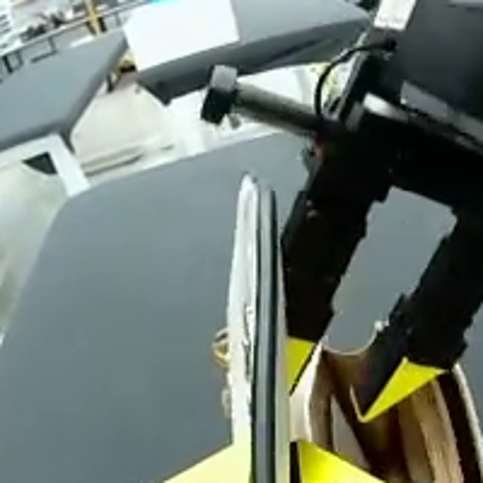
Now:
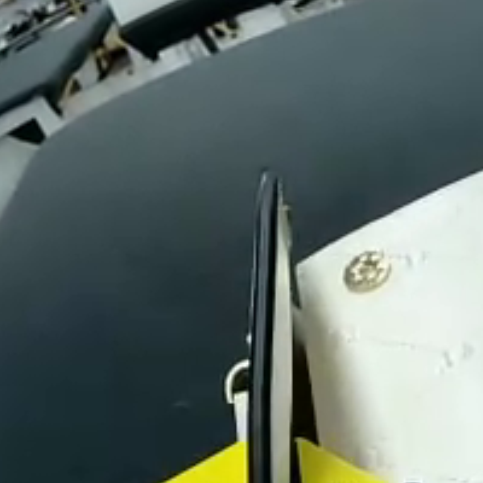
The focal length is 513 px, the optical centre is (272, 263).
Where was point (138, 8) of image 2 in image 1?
[157, 56]
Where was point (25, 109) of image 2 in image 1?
[40, 143]
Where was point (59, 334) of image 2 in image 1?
[90, 423]
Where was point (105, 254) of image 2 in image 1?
[127, 356]
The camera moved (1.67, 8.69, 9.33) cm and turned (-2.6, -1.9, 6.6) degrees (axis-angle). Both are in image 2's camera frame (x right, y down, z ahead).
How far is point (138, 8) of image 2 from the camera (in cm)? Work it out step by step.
In image 1: (157, 56)
Lens distortion: too large to triangulate
Depth by eye ~ 132.5 cm
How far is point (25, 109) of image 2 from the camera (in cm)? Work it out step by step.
In image 1: (40, 143)
Lens distortion: too large to triangulate
Depth by eye ~ 120.5 cm
